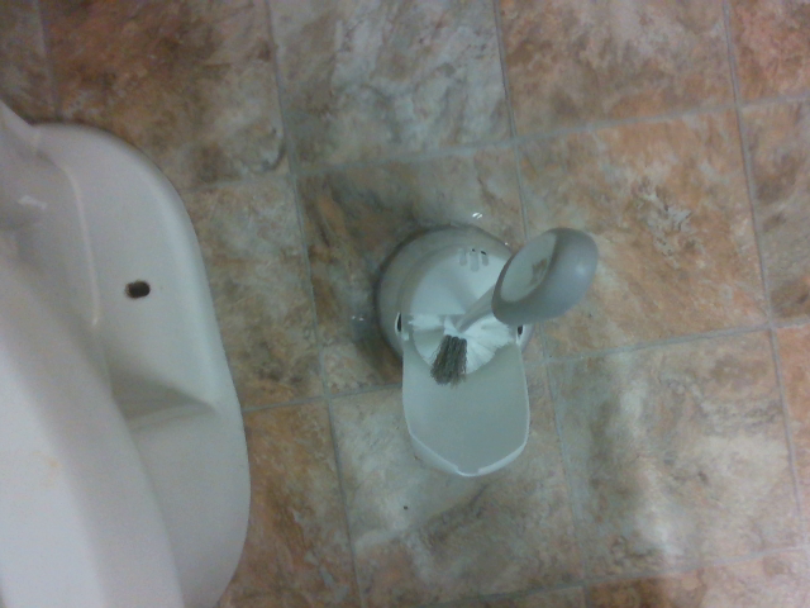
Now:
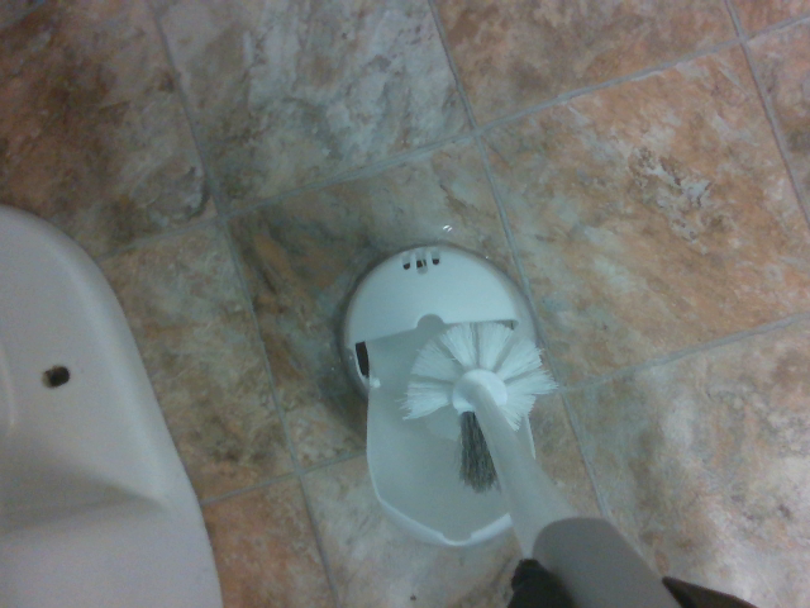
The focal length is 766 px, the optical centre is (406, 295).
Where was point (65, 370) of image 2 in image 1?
[146, 285]
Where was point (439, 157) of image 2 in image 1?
[481, 156]
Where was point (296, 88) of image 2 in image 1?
[373, 77]
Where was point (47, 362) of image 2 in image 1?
[131, 276]
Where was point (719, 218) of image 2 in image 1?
[692, 242]
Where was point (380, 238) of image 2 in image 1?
[422, 214]
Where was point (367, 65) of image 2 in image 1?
[436, 69]
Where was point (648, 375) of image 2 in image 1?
[616, 359]
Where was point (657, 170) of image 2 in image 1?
[652, 196]
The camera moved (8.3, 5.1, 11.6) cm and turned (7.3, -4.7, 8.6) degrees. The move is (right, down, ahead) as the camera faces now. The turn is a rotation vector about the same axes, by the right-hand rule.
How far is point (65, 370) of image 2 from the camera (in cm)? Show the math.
Same point in image 1: (146, 285)
Lens distortion: small
With the camera's turn undone = (146, 285) rotated by (-7.3, 4.7, -8.6) degrees = (221, 416)
Shift in x = 221 - 65 = 156 px
Pixels from centre = 221 - 406 = -185 px
Depth = (focal length * move right - pixels from centre * move ahead) / shift = (766 * 8.3 - (-185) * 11.6) / 156 = (6357.8 - (-2146)) / 156 = 8503.8 / 156 = 54.5 cm
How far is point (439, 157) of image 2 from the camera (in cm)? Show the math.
Same point in image 1: (481, 156)
Lens distortion: small
With the camera's turn undone = (481, 156) rotated by (-7.3, 4.7, -8.6) degrees = (529, 240)
Shift in x = 529 - 439 = 90 px
Pixels from centre = 529 - 406 = 123 px
Depth = (focal length * move right - pixels from centre * move ahead) / shift = (766 * 8.3 - 123 * 11.6) / 90 = (6357.8 - 1426.8) / 90 = 4931 / 90 = 54.8 cm
